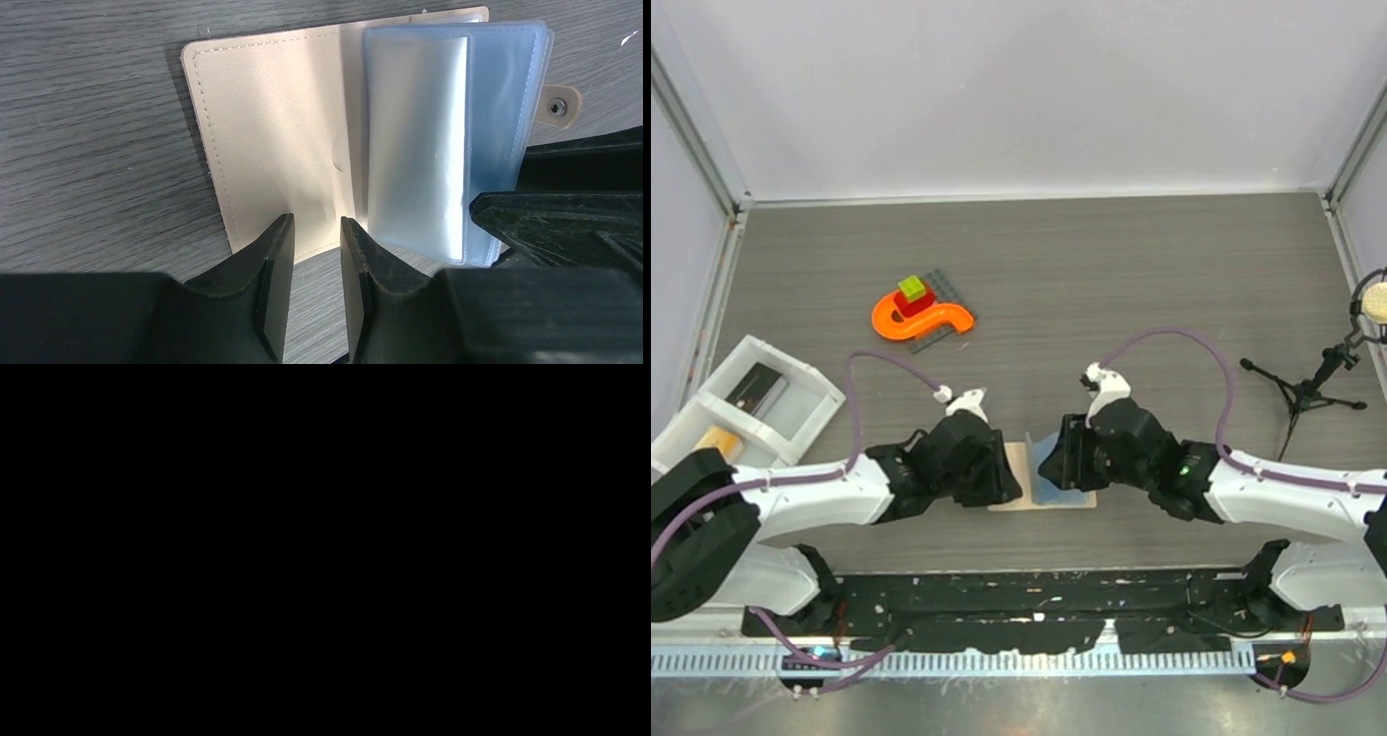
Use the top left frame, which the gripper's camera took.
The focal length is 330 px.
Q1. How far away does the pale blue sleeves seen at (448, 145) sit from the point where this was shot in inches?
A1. 5.3 inches

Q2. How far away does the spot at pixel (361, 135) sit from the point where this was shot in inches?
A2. 6.2 inches

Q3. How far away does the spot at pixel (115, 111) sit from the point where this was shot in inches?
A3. 4.2 inches

